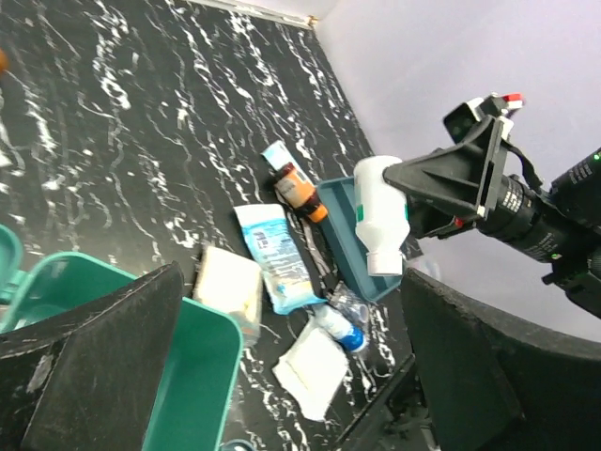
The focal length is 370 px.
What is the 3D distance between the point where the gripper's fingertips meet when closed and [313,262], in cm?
42.5

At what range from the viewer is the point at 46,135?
37.7 centimetres

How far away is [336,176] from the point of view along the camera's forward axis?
0.699 meters

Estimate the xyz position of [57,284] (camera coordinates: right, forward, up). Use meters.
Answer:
(-0.182, 0.281, -0.043)

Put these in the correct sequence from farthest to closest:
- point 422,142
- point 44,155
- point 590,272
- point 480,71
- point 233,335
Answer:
point 422,142 → point 480,71 → point 44,155 → point 590,272 → point 233,335

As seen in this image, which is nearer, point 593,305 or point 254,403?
point 593,305

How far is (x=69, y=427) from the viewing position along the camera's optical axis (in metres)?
0.076

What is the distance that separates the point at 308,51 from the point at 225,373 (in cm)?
72.2

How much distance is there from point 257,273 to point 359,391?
0.794 ft

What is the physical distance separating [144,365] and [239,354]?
0.187 m

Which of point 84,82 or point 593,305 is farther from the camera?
point 84,82

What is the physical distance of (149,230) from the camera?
0.415 m

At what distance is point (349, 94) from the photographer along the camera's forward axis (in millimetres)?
857

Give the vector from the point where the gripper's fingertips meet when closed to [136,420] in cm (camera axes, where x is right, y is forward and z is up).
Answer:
(-4.4, -4.2, -3.8)

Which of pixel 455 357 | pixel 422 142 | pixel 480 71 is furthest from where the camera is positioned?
pixel 422 142

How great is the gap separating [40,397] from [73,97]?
0.437 metres

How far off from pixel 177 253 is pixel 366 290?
331 millimetres

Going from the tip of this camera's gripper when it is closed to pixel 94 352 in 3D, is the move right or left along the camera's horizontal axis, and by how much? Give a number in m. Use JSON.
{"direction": "left", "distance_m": 0.044}

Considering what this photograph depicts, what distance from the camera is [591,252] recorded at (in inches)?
13.25

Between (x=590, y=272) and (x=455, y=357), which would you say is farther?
(x=590, y=272)

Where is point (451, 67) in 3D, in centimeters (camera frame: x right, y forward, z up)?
(31.8, 73.6, 32.4)

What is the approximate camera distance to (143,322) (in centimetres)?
11.1

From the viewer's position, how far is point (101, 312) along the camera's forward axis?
93mm

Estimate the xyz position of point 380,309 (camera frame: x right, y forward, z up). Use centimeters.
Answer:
(15.2, 64.1, -14.2)

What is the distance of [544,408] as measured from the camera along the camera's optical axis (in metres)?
0.063

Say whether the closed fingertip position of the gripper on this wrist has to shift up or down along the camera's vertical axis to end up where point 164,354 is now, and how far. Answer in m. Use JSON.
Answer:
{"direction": "down", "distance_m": 0.026}

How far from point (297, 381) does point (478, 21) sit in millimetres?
718
